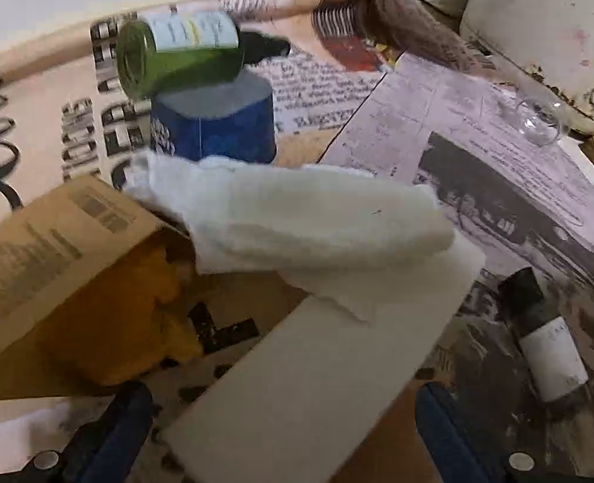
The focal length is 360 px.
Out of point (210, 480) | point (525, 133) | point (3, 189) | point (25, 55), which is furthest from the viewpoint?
point (525, 133)

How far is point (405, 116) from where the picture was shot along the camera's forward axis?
250 mm

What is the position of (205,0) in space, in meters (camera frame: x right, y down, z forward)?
(-0.077, -0.217, 0.264)

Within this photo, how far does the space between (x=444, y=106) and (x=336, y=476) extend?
28.0 cm

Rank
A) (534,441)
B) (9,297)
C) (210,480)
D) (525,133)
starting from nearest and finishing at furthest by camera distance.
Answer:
1. (9,297)
2. (210,480)
3. (534,441)
4. (525,133)

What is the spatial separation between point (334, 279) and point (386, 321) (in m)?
0.025

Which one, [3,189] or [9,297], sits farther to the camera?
[3,189]

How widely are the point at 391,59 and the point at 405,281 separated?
0.865ft

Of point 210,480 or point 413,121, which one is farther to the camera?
point 413,121

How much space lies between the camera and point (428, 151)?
22.8 cm

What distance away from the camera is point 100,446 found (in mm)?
68

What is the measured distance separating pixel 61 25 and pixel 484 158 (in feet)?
1.155

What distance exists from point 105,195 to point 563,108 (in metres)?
0.411

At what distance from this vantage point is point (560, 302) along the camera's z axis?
174 millimetres

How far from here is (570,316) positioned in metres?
0.170

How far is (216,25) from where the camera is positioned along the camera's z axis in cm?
14.2

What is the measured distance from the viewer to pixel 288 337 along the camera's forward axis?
0.122 metres

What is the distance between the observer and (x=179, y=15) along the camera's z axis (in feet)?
0.438

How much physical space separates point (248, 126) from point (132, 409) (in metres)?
0.130

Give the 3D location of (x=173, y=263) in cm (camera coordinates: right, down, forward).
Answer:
(-3.8, 0.6, 10.8)

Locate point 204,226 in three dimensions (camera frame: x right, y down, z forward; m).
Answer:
(-0.029, -0.005, 0.111)

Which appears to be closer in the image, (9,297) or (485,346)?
(9,297)

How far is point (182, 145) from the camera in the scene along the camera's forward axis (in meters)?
0.161
